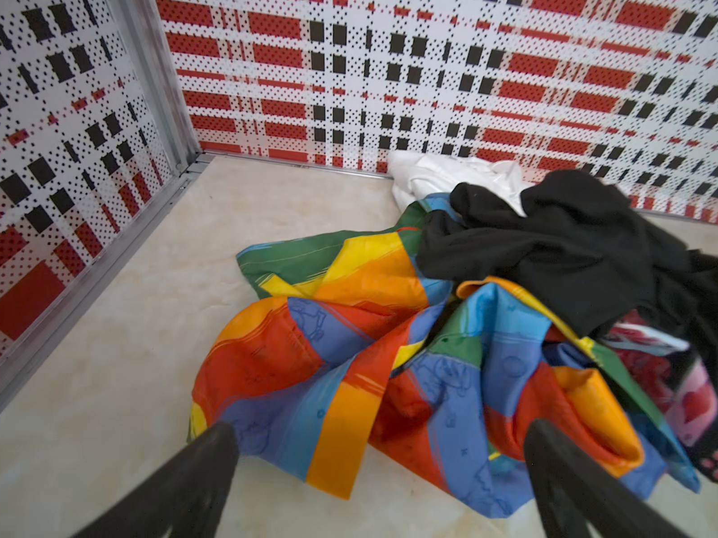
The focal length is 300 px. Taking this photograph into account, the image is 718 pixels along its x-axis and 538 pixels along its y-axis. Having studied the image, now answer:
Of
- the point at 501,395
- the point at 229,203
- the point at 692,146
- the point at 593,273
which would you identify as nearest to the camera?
the point at 593,273

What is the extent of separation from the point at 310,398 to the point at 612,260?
0.199m

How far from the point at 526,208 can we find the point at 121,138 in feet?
1.647

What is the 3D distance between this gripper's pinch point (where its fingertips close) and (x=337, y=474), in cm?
8.3

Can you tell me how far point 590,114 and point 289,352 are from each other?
1.810ft

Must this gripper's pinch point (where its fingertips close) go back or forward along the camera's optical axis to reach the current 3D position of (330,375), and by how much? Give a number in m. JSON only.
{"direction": "forward", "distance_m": 0.089}

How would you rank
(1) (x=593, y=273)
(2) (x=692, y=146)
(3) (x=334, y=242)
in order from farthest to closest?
(2) (x=692, y=146), (3) (x=334, y=242), (1) (x=593, y=273)

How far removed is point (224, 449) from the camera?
9.1 cm

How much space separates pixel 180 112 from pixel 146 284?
29.5 cm

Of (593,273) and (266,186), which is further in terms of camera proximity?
(266,186)

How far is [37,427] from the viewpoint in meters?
0.235

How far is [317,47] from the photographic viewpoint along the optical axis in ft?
1.397

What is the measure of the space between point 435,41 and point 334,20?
13.8cm

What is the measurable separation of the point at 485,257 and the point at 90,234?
463 millimetres

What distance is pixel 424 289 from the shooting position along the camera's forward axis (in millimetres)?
256

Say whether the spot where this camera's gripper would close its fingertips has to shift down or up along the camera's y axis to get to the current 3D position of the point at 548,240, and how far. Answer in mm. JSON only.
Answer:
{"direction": "up", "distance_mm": 66}

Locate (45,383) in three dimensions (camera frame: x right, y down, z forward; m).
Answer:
(-0.246, 0.084, 0.256)

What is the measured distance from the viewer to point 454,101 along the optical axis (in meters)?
0.459

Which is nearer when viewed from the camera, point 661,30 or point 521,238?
point 521,238

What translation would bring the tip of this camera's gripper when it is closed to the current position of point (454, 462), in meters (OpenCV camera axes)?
(0.059, 0.072, 0.105)

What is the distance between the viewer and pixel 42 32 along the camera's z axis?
31.7cm

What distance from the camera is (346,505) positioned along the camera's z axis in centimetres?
21.1

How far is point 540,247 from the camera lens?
192 mm

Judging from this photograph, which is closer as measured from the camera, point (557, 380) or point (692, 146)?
point (557, 380)

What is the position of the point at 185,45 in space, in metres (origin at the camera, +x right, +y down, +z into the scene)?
(-0.241, -0.292, 0.436)

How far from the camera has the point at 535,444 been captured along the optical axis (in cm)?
8.6

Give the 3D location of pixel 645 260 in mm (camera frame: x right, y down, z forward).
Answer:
(179, -5, 177)
